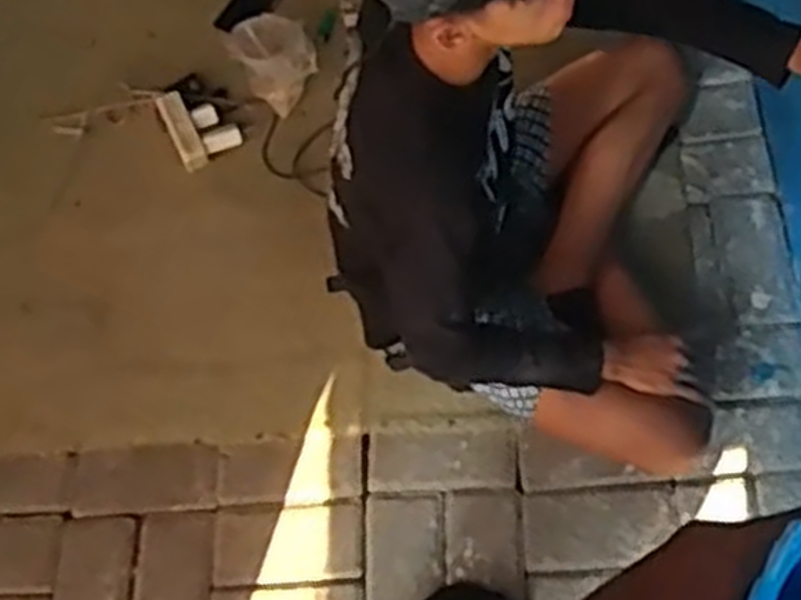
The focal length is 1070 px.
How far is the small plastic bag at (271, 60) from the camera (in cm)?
178.8
